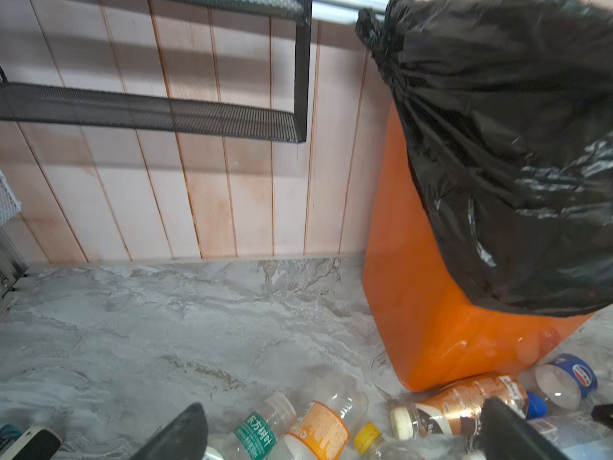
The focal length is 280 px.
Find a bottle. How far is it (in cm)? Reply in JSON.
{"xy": [303, 458], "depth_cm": 26.5}
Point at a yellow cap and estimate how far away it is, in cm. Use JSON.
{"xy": [369, 432], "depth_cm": 30.0}
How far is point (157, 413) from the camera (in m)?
0.327
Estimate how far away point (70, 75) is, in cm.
35.6
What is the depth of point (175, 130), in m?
0.283
